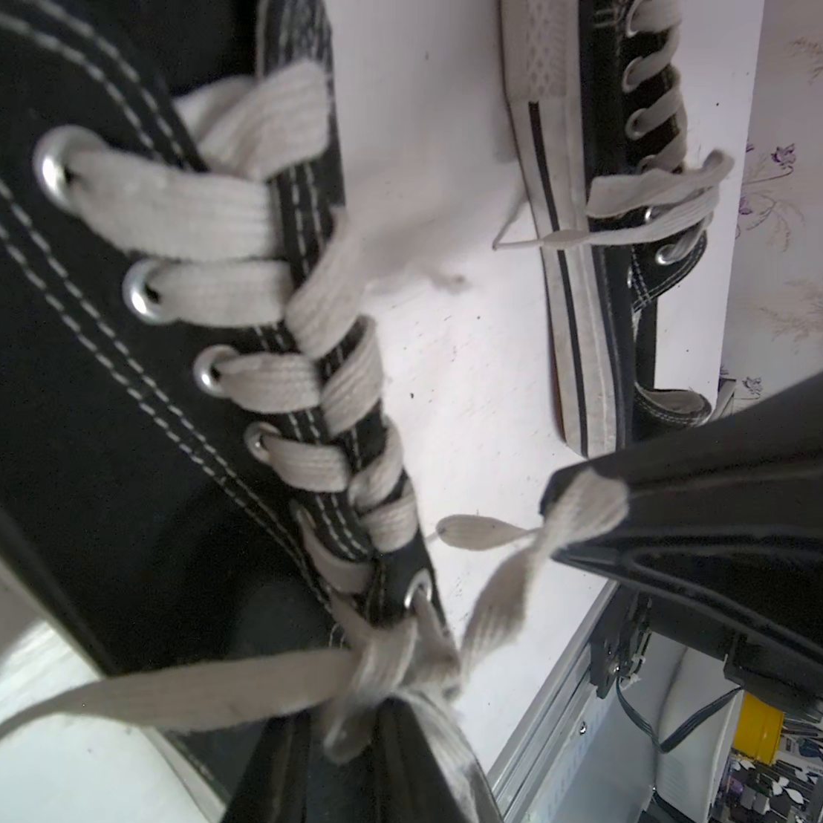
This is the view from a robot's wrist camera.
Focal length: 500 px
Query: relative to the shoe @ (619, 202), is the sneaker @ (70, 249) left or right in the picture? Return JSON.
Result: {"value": "left"}
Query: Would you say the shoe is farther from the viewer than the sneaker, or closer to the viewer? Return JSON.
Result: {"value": "farther"}
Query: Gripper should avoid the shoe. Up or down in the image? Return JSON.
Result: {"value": "down"}
